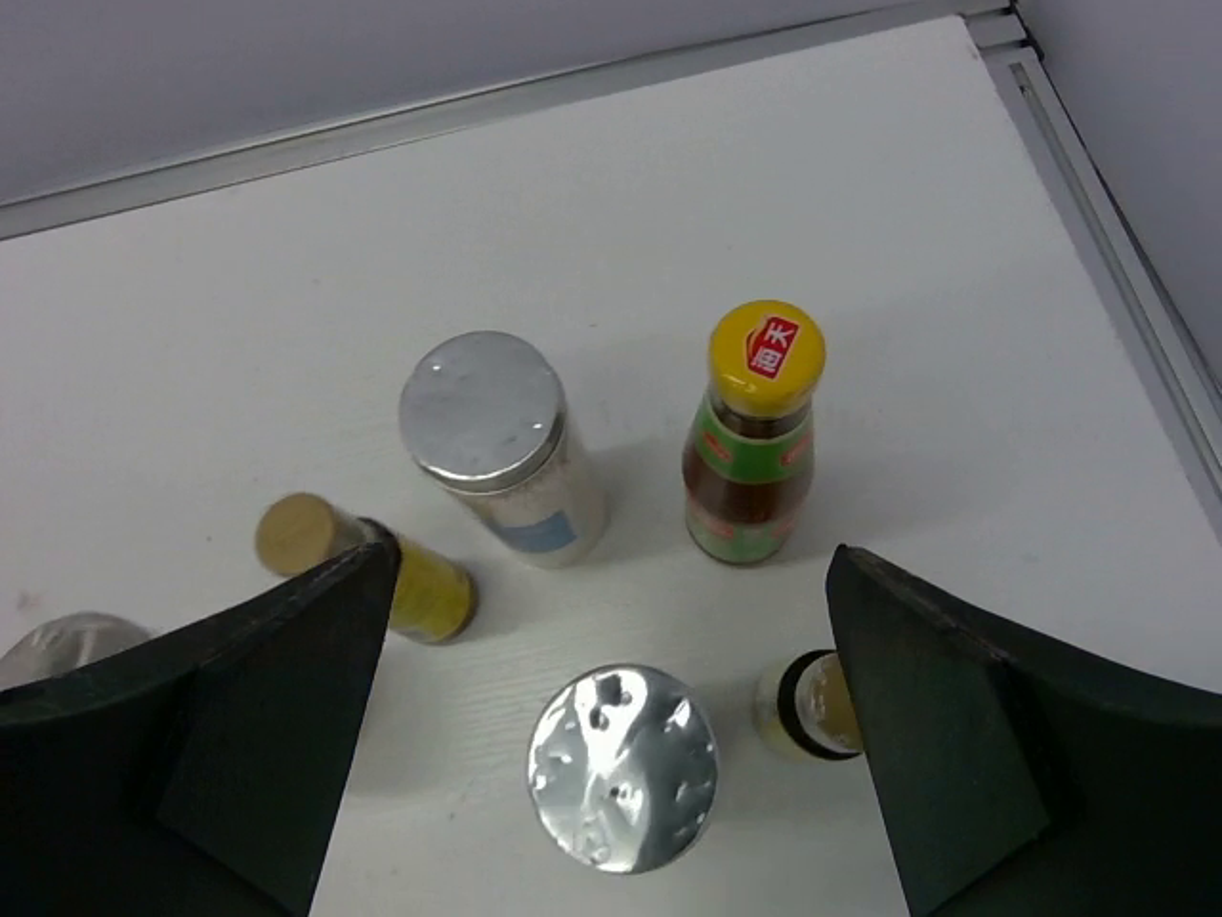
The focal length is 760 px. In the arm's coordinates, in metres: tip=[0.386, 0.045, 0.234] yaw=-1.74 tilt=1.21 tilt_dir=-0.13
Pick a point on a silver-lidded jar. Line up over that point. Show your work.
Silver-lidded jar: at (623, 768)
Spot straight below the gripper: (663, 663)
Gap right in the picture ≈ -0.005 m
Gap up in the picture ≈ -0.041 m
Picture right, in the arm's axes = (cos(yaw), sin(yaw)) = (cos(-1.74), sin(-1.74)) = (-0.168, -0.986)
Picture up, in the arm's axes = (-sin(yaw), cos(yaw)) = (0.986, -0.168)
Move = gap right × picture right + gap up × picture up = -0.005 × (-0.168, -0.986) + (-0.041) × (0.986, -0.168) = (-0.040, 0.012) m
New position = tip + move = (0.386, 0.045) + (-0.040, 0.012) = (0.346, 0.057) m
Length of the move = √((-0.040)² + 0.012²) = 0.042 m
Lined up to begin with (within 0.02 m)? 0.042 ≥ 0.02, so no
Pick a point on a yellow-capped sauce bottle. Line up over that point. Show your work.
Yellow-capped sauce bottle: at (758, 449)
Spot straight below the gripper: (663, 663)
Gap right in the picture ≈ 0.039 m
Gap up in the picture ≈ 0.052 m
Picture right, in the arm's axes = (cos(yaw), sin(yaw)) = (cos(-1.74), sin(-1.74)) = (-0.168, -0.986)
Picture up, in the arm's axes = (-sin(yaw), cos(yaw)) = (0.986, -0.168)
Move = gap right × picture right + gap up × picture up = 0.039 × (-0.168, -0.986) + 0.052 × (0.986, -0.168) = (0.045, -0.047) m
New position = tip + move = (0.386, 0.045) + (0.045, -0.047) = (0.431, -0.002) m
Length of the move = √(0.045² + (-0.047)²) = 0.065 m
Lined up to begin with (within 0.02 m)? 0.065 ≥ 0.02, so no
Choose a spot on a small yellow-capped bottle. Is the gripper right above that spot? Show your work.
Small yellow-capped bottle: at (432, 595)
Spot straight below the gripper: (663, 663)
Gap right in the picture ≈ -0.096 m
Gap up in the picture ≈ 0.024 m
Picture right, in the arm's axes = (cos(yaw), sin(yaw)) = (cos(-1.74), sin(-1.74)) = (-0.168, -0.986)
Picture up, in the arm's axes = (-sin(yaw), cos(yaw)) = (0.986, -0.168)
Move = gap right × picture right + gap up × picture up = -0.096 × (-0.168, -0.986) + 0.024 × (0.986, -0.168) = (0.040, 0.091) m
New position = tip + move = (0.386, 0.045) + (0.040, 0.091) = (0.426, 0.136) m
Length of the move = √(0.040² + 0.091²) = 0.099 m
Lined up (within 0.02 m)? 0.099 ≥ 0.02, so no
